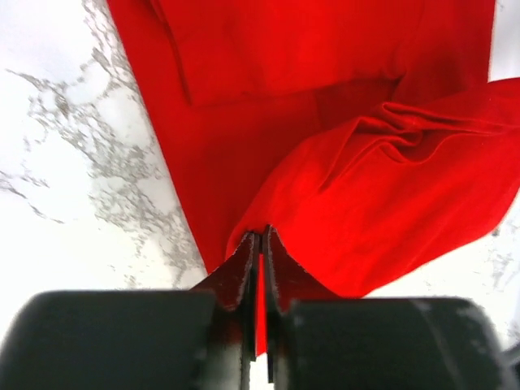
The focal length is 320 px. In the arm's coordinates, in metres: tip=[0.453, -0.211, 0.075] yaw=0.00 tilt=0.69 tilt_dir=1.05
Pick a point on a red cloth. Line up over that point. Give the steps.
Red cloth: at (262, 115)
Spot straight below the gripper: (228, 203)
Gap right in the picture: about 0.023 m
Gap up in the picture: about 0.052 m
Picture right, in the arm's axes = (cos(yaw), sin(yaw)) = (cos(0.00), sin(0.00)) = (1.000, 0.000)
Picture up, in the arm's axes = (-sin(yaw), cos(yaw)) = (0.000, 1.000)
Move = gap right * picture right + gap up * picture up = 0.023 * (1.000, 0.000) + 0.052 * (0.000, 1.000) = (0.023, 0.052) m
Target = tip + move = (0.453, -0.211) + (0.023, 0.052) = (0.476, -0.159) m
Length of the move = sqrt(0.023^2 + 0.052^2) = 0.057 m
Lined up before the move (within 0.02 m)? 0.057 >= 0.02, so no
